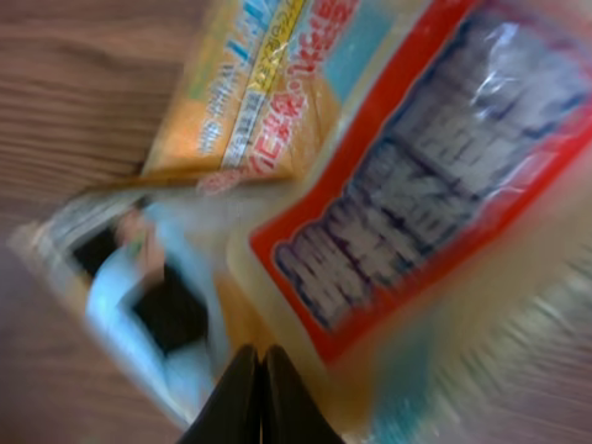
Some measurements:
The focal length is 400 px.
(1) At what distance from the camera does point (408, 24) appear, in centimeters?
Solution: Around 9.9 centimeters.
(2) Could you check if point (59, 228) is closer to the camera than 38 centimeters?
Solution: Yes.
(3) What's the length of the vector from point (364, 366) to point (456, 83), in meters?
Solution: Around 0.086 meters.
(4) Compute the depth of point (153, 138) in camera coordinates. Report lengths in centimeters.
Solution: Around 13.2 centimeters.
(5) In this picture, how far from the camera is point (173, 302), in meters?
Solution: Around 0.145 meters.
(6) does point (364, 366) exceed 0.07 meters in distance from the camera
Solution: Yes.
